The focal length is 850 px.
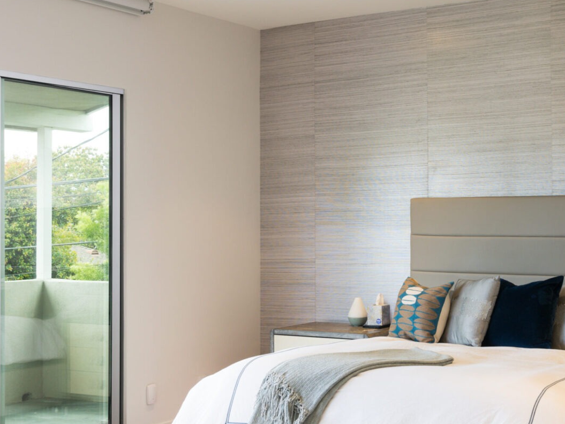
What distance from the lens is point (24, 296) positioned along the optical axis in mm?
4471

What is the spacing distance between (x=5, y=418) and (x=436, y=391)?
93.1 inches

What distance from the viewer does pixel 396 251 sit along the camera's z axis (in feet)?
17.3

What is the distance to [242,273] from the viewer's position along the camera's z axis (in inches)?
225

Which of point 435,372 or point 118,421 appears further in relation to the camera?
point 118,421

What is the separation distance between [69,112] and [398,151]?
6.45ft

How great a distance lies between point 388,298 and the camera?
5302 mm

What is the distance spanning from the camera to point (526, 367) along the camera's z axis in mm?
3432

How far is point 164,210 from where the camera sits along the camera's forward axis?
5.14m

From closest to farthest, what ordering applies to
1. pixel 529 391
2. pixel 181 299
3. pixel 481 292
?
pixel 529 391, pixel 481 292, pixel 181 299

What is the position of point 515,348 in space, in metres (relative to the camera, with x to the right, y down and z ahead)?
(1.12, 0.65, 4.01)

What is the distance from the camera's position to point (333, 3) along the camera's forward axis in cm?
514

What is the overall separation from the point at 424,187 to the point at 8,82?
7.95ft

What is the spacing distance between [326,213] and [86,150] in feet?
5.28

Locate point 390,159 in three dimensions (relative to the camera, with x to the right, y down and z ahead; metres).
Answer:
(0.68, -0.33, 5.33)

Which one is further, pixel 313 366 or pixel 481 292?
pixel 481 292

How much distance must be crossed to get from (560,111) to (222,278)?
7.68ft

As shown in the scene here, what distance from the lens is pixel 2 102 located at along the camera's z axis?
4375 millimetres

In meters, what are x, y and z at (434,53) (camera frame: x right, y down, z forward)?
(0.93, -0.97, 5.17)

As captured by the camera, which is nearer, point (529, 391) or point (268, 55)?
point (529, 391)

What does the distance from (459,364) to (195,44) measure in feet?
9.26

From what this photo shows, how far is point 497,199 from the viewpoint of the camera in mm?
4768

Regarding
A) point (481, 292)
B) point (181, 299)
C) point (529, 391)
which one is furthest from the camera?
point (181, 299)
